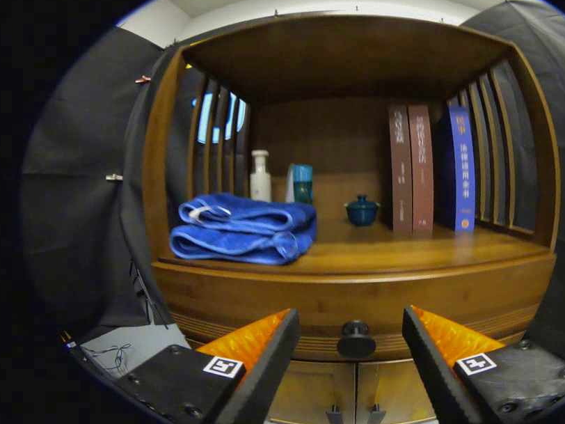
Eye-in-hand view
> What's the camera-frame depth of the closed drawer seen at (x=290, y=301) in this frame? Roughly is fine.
Relative to the camera, the closed drawer seen at (x=290, y=301) sits at a depth of 0.22 meters.
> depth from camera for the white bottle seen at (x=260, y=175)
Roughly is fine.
The z-distance from the camera to the white bottle seen at (x=260, y=175) is 0.48 meters.
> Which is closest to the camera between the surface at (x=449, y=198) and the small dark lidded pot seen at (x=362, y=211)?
In this photo, of the surface at (x=449, y=198) and the small dark lidded pot seen at (x=362, y=211), the one closer to the camera is the surface at (x=449, y=198).
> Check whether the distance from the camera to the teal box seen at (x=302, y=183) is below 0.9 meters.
Yes
